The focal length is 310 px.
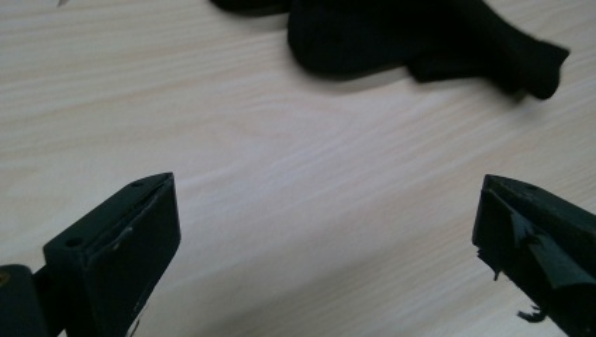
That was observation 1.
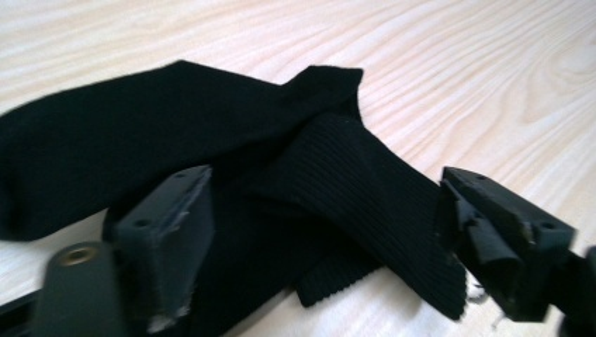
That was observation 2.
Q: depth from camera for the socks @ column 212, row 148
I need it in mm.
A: 151 millimetres.
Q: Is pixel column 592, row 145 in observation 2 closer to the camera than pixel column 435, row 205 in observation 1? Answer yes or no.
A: No.
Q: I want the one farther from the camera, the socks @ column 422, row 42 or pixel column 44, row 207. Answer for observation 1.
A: The socks @ column 422, row 42.
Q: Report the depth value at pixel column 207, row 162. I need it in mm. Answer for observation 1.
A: 147 millimetres.
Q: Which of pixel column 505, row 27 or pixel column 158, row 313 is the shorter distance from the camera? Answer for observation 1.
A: Pixel column 158, row 313.
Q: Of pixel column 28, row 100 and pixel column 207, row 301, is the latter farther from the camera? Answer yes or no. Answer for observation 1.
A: No.
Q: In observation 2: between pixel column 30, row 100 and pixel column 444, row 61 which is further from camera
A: Pixel column 444, row 61.
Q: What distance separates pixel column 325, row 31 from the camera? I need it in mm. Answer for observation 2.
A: 219 millimetres.
